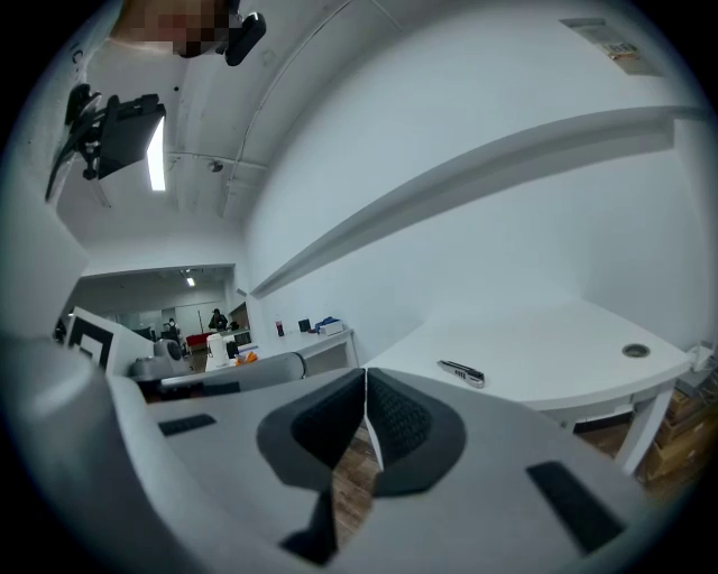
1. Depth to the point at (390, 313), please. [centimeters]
105.6 cm
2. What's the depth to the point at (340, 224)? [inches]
42.5 in
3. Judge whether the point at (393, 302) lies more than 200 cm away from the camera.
No
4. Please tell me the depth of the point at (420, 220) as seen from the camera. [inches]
34.1 in
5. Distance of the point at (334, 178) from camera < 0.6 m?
No
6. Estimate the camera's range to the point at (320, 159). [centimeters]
117.4 cm
